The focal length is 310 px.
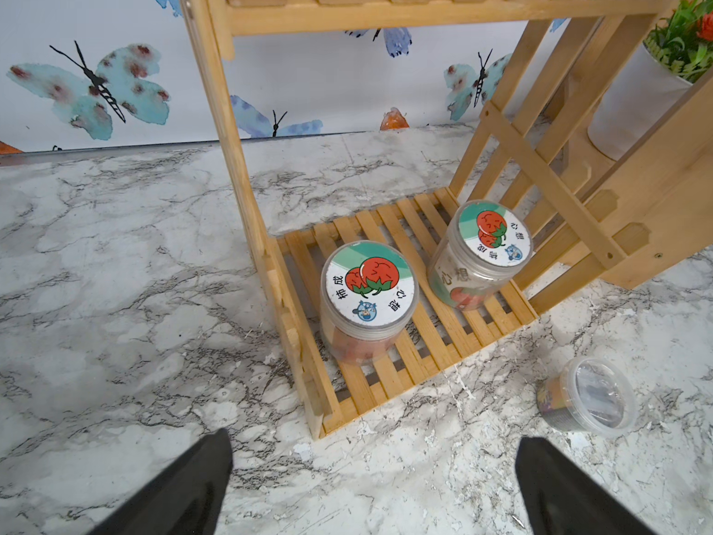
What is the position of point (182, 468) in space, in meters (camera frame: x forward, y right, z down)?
(0.080, -0.044, 0.048)

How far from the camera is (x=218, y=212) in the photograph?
40.1 centimetres

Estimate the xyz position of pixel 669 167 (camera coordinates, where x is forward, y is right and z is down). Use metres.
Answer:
(0.298, 0.317, -0.094)

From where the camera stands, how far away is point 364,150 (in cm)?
49.4

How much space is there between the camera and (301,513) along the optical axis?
10.33 inches

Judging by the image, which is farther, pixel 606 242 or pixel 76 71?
pixel 76 71

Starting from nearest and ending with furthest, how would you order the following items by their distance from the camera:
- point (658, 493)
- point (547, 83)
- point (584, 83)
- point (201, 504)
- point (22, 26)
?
point (201, 504)
point (584, 83)
point (547, 83)
point (658, 493)
point (22, 26)

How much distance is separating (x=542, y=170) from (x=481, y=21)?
7.92 inches

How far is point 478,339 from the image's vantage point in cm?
34.4

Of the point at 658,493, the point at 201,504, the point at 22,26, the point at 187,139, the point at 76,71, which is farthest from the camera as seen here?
the point at 187,139

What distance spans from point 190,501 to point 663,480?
0.47m

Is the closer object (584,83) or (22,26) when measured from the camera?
(584,83)

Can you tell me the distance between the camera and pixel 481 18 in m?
0.15

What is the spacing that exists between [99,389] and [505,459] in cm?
39.2

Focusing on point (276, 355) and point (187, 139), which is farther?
point (187, 139)

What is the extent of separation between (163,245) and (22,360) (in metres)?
0.15

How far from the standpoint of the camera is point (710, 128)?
26.4cm

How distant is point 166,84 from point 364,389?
1.381 feet

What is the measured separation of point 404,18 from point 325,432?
0.926 ft

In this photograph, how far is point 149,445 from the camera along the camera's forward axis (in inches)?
10.78

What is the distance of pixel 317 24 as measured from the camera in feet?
0.40

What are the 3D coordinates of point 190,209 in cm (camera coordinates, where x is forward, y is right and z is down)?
(39.7, -20.4, -6.7)

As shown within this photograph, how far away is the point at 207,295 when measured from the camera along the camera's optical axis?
346 millimetres
